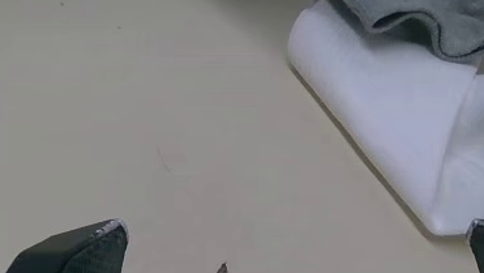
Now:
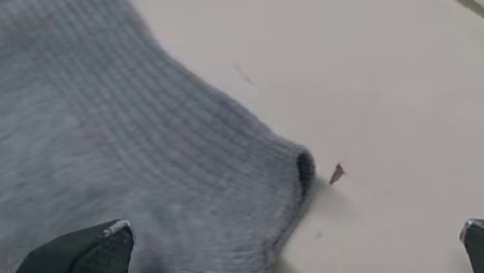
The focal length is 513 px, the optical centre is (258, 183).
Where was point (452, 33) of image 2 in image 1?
[338, 172]
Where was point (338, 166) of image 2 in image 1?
[223, 265]
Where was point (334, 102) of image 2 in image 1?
[233, 208]
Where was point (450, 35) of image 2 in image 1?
[337, 174]
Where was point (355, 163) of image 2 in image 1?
[237, 266]
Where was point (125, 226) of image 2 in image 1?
on the gripper
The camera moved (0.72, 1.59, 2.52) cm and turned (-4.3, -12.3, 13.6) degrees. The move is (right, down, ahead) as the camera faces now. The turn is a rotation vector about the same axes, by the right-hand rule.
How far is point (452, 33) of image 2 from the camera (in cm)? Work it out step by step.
Match in image 1: (338, 172)
Lens distortion: small
Corrected for the turn = (338, 172) rotated by (4.3, 12.3, -13.6) degrees = (446, 98)
Disparity in y = 98 - 33 = 65 px
Pixels from centre = 98 - 183 = -85 px
Depth = (focal length * move down - pixels from centre * move ahead) / disparity = (513 * 1.59 - (-85) * 2.52) / 65 = (815.67 - (-214.2)) / 65 = 1029.87 / 65 = 15.8 cm
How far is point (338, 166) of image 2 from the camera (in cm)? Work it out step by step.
Match in image 1: (223, 265)
Lens distortion: small
Corrected for the turn = (223, 265) rotated by (4.3, 12.3, -13.6) degrees = (348, 220)
Disparity in y = 220 - 166 = 54 px
Pixels from centre = 220 - 183 = 37 px
Depth = (focal length * move down - pixels from centre * move ahead) / disparity = (513 * 1.59 - 37 * 2.52) / 54 = (815.67 - 93.24) / 54 = 722.43 / 54 = 13.4 cm
